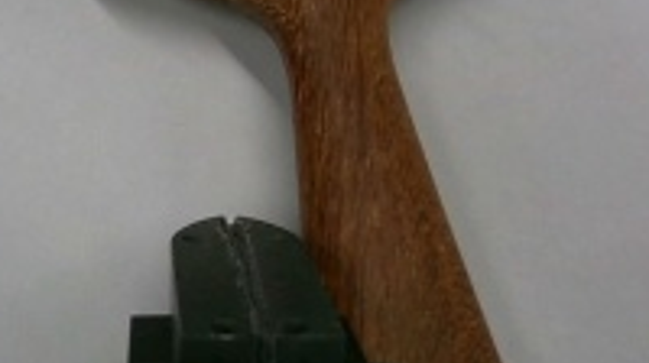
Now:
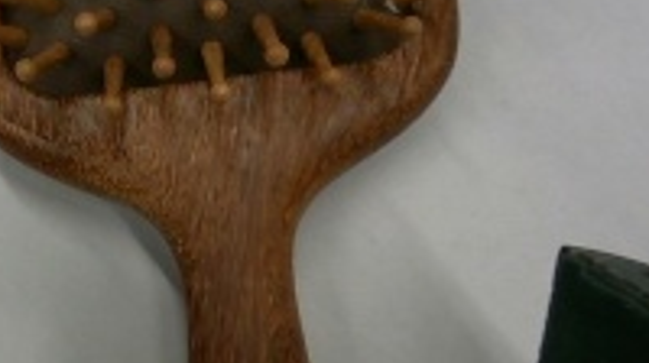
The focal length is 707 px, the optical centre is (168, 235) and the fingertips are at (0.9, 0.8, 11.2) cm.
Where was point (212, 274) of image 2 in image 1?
[315, 35]
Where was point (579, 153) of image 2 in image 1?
out of view
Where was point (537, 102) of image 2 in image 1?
out of view
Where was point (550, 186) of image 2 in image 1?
[621, 0]
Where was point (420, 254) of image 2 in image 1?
[500, 59]
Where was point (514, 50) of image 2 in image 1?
out of view
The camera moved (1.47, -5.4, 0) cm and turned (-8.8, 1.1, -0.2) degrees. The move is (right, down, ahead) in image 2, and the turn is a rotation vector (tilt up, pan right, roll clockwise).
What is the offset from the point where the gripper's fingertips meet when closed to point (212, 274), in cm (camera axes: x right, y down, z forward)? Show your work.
Match in image 1: (315, 35)
Lens distortion: small
With the camera's turn undone = (315, 35) rotated by (8.8, -1.1, 0.2) degrees = (310, -87)
Parallax in y = -87 − 274 = -361 px
Pixels from centre = -87 − 235 = -322 px
Depth = (focal length × move down − pixels from centre × move ahead) ÷ parallax = (707 × (-5.4) − (-322) × 0) ÷ (-361) = (-3817.8 − 0) ÷ (-361) = -3817.8 ÷ (-361) = 10.6 cm
Right of the camera = (x − centre x) × depth ÷ focal length = (212 − 168) × 10.6 ÷ 707 = 0.7 cm
Down from the camera = (y − centre y) × depth ÷ focal length = (274 − 235) × 10.6 ÷ 707 = 0.6 cm
From the fingertips = (right, down, depth) − fingertips = (0.7, 0.6, 10.6) − (0.9, 0.8, 11.2) = (-0.2, -0.2, -0.6) cm
Between the fingers? yes
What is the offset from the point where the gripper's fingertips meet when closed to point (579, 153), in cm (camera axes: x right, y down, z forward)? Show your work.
Match in image 1: out of view, so can't triangulate
Depth by eye ≈ 12.4 cm
Right of the camera = (x − centre x) × depth ÷ focal length = (579 − 168) × 12.4 ÷ 707 = 7.2 cm
Down from the camera = (y − centre y) × depth ÷ focal length = (153 − 235) × 12.4 ÷ 707 = -1.4 cm
From the fingertips = (right, down, depth) − fingertips = (7.2, -1.4, 12.4) − (0.9, 0.8, 11.2) = (6.3, -2.2, 1.2) cm
Between the fingers? no
